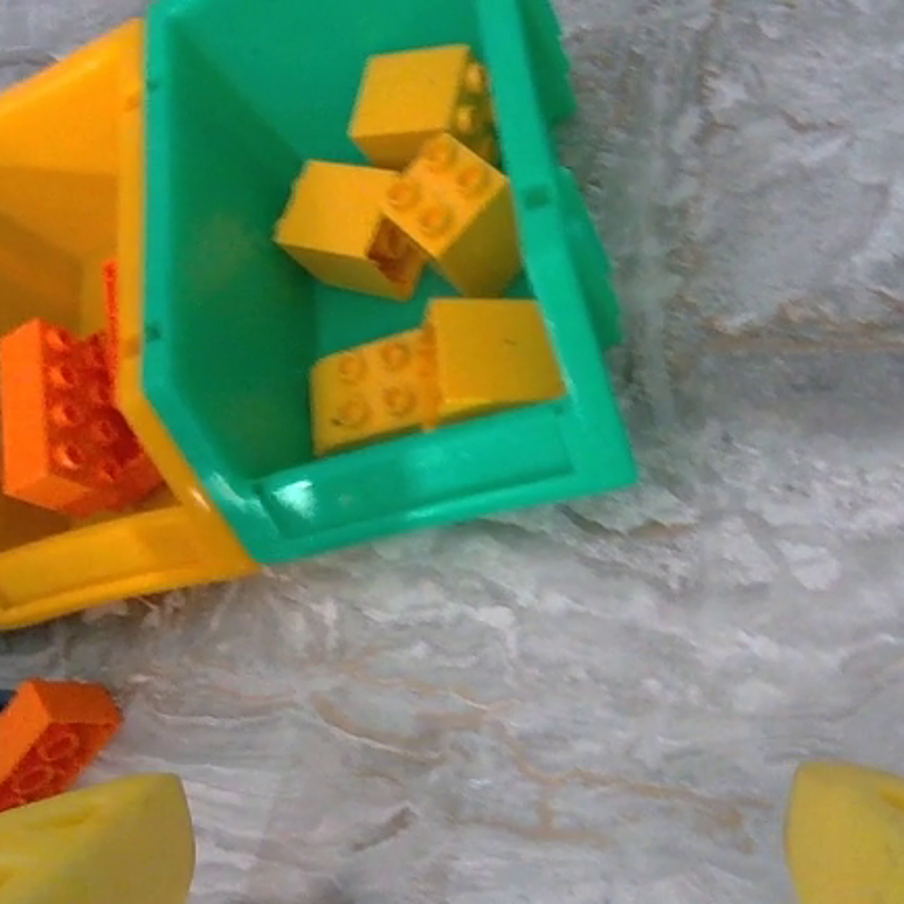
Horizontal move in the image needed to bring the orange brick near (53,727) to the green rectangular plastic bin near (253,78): right.
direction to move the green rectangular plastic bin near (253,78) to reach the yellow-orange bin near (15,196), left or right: left
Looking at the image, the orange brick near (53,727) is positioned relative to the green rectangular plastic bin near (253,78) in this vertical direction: down.
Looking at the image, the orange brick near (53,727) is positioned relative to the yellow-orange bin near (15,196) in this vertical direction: down.
